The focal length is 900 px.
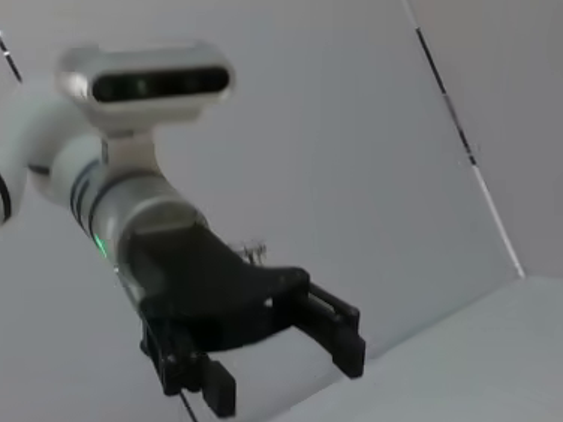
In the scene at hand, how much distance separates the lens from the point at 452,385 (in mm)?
811

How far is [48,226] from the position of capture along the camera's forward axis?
0.896m

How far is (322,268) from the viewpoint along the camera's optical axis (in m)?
0.972

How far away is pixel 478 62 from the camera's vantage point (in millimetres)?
925

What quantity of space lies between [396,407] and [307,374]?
16.9 centimetres

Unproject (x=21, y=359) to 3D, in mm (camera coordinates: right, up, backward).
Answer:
(-255, -146, -891)

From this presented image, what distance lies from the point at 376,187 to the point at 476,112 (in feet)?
0.432

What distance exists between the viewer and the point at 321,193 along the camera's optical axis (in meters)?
0.969

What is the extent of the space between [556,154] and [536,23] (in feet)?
0.438

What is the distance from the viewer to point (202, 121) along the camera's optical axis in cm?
93.1

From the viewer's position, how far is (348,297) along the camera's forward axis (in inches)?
38.55

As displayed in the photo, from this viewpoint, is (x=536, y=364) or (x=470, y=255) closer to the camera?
(x=536, y=364)

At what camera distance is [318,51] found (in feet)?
3.162

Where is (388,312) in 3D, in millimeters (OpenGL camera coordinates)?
(118, -112, -995)

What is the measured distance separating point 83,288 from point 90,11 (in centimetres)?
27.0

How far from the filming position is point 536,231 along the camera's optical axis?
0.971 metres

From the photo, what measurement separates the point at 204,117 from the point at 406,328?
0.321 metres

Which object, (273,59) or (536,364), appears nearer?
(536,364)

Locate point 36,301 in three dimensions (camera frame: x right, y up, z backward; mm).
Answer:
(-240, -89, -894)

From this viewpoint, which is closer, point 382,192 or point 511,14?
point 511,14

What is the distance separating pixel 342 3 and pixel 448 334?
36.7 centimetres
